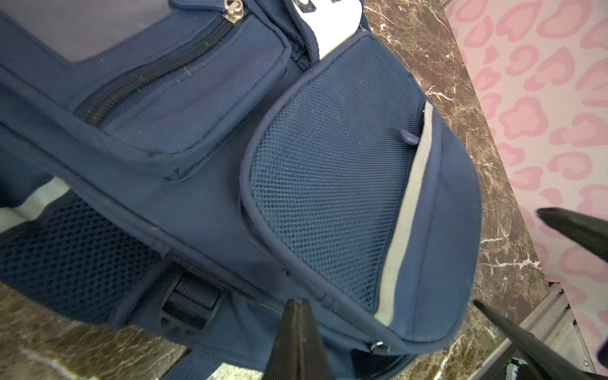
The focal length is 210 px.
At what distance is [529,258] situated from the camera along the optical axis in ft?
1.44

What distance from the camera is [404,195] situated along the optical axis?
148 millimetres

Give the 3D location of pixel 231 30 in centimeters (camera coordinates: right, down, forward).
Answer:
(-3.9, -9.0, 12.8)

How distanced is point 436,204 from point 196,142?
172mm

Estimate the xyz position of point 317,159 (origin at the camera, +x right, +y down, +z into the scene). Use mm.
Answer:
(12, -16, 122)

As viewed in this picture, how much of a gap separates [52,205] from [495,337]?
0.53m

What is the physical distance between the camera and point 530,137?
49.6cm

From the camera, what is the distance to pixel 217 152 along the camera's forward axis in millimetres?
112

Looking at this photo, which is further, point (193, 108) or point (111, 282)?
point (111, 282)

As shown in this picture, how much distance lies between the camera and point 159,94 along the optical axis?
103mm

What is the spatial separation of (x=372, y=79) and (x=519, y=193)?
590 mm

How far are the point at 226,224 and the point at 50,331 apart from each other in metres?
0.14

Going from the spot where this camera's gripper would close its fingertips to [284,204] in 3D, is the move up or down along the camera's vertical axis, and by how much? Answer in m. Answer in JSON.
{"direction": "up", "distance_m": 0.044}

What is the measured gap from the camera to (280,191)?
0.334 ft

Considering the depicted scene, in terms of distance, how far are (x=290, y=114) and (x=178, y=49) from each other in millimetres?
68

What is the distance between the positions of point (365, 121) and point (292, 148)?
0.256 feet

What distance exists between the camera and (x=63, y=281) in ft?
0.39

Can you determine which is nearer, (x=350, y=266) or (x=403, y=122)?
(x=350, y=266)

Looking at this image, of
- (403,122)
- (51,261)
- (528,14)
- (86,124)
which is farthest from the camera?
(528,14)

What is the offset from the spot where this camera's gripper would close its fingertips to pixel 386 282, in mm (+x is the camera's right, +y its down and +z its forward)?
(48, -5, 17)

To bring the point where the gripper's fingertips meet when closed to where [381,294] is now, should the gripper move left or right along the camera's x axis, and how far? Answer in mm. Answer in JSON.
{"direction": "right", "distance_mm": 44}

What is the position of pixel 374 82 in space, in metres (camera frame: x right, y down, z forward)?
(0.069, -0.089, 0.188)

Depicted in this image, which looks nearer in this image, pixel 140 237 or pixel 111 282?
pixel 140 237

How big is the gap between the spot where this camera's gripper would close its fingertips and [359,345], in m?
0.06

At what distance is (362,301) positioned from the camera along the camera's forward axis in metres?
0.10

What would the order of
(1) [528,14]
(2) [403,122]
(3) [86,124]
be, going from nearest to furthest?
(3) [86,124]
(2) [403,122]
(1) [528,14]

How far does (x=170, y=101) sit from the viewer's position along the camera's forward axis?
0.339 ft
